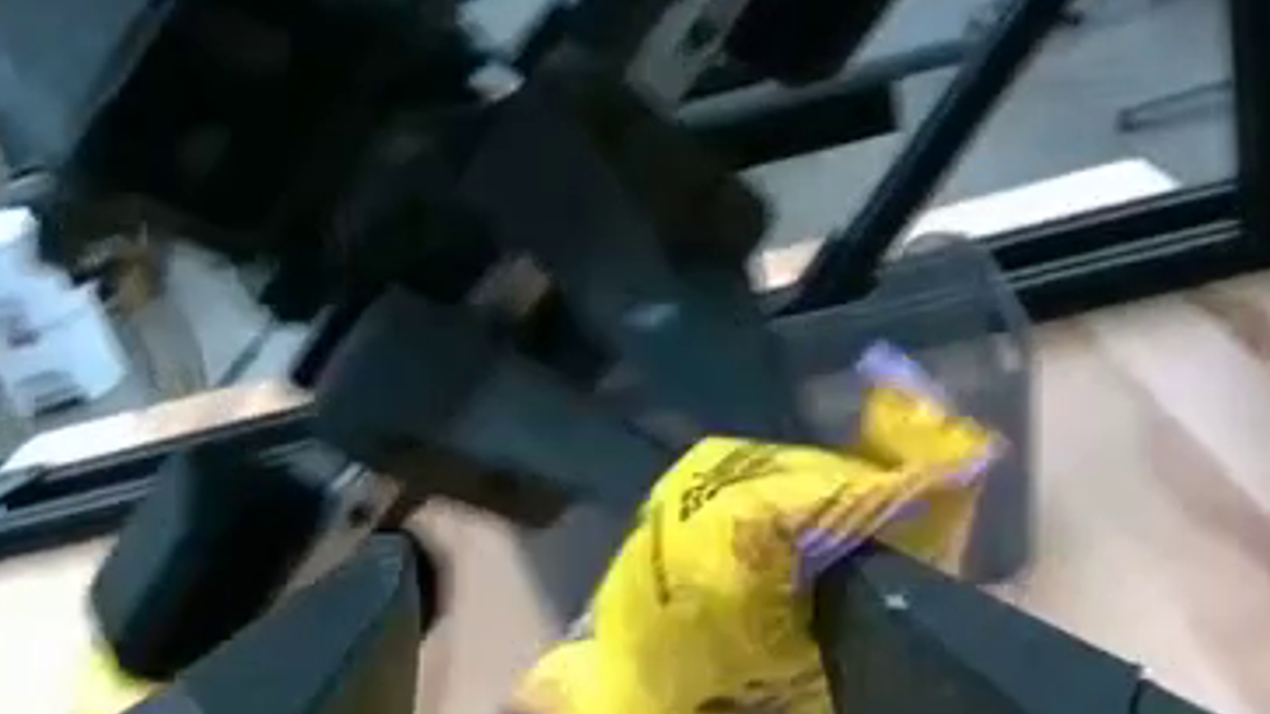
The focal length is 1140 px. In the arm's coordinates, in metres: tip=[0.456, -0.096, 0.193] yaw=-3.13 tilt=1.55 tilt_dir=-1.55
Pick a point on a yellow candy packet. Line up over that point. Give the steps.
Yellow candy packet: at (676, 684)
Going straight down, the gripper lands at: (652, 680)
Offset right in the picture ≈ 0.003 m
Offset up in the picture ≈ 0.001 m
Picture right, in the arm's axes = (cos(yaw), sin(yaw)) = (cos(-3.13), sin(-3.13)) = (-1.000, -0.012)
Picture up, in the arm's axes = (-sin(yaw), cos(yaw)) = (0.012, -1.000)
Move = offset right · picture right + offset up · picture up = 0.003 · (-1.000, -0.012) + 0.001 · (0.012, -1.000) = (-0.003, -0.001) m
Target = tip + move = (0.456, -0.096) + (-0.003, -0.001) = (0.453, -0.097) m
Distance to move = √((-0.003)² + (-0.001)²) = 0.003 m
Lined up before the move (within 0.02 m)? 0.003 < 0.02, so yes
